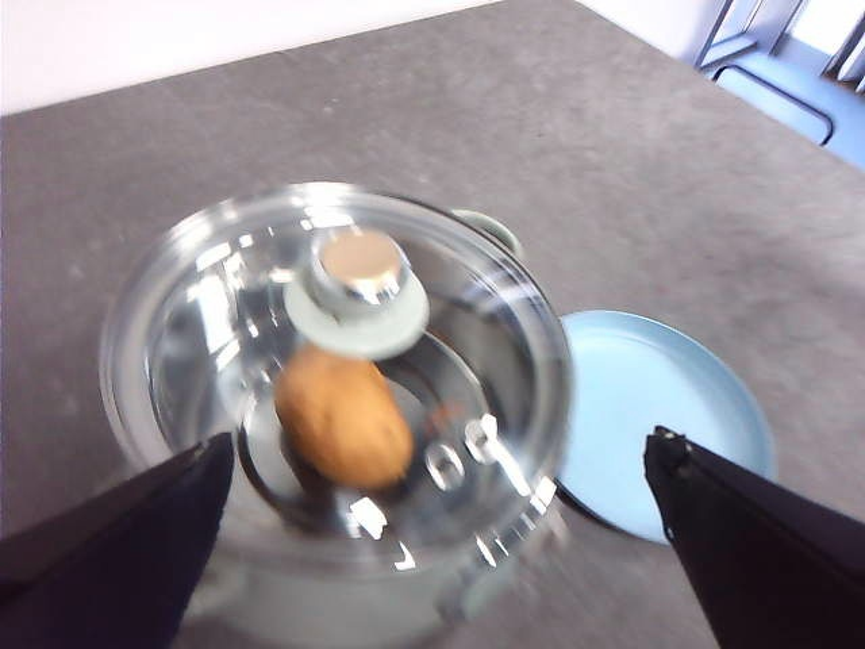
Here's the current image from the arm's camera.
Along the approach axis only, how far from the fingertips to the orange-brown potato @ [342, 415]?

Around 187 millimetres.

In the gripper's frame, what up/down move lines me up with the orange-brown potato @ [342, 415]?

Down 95 millimetres.

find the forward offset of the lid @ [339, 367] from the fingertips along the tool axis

Around 211 millimetres.

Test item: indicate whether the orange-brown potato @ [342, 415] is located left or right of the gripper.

Left.

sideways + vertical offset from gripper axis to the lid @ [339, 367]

Left 60 millimetres, down 76 millimetres.

